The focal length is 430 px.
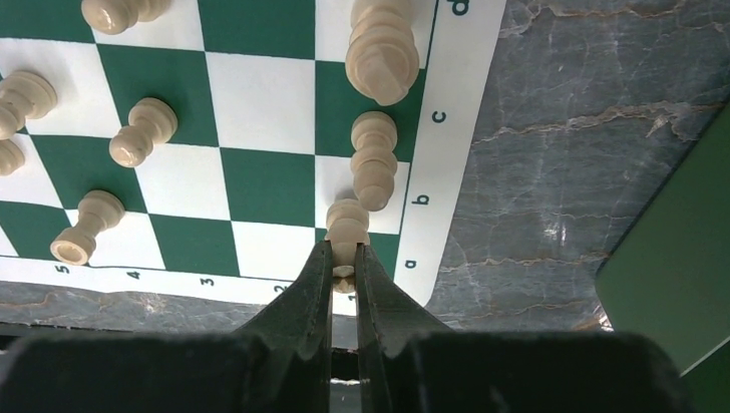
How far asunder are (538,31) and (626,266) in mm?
106

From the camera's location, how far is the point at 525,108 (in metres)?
0.15

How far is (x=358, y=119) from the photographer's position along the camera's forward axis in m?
0.15

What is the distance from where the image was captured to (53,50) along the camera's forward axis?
142mm

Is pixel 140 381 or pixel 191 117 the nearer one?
pixel 140 381

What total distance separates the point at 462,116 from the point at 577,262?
0.10m

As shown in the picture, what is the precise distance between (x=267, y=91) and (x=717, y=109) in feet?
0.51

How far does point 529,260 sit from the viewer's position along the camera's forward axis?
0.654 feet

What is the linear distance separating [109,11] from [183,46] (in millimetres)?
32

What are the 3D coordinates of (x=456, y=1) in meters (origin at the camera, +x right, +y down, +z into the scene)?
(0.028, -0.062, 0.130)

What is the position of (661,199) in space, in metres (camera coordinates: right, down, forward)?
(0.114, -0.003, 0.169)

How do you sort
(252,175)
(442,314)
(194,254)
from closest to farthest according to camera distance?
(252,175) < (194,254) < (442,314)

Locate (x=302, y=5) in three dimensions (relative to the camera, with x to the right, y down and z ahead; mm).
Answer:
(-19, -62, 132)

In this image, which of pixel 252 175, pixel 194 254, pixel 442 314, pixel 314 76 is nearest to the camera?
pixel 314 76

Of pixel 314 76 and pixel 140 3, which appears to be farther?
pixel 314 76

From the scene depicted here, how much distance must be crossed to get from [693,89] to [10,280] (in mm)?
315

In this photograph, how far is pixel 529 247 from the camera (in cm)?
19.4

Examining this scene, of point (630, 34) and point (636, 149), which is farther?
point (636, 149)

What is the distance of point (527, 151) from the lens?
0.16m

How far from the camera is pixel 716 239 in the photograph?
141mm

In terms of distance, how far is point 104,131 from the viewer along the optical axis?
0.16 m

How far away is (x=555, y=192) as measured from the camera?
6.90 inches

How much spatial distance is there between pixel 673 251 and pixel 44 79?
23.3 cm
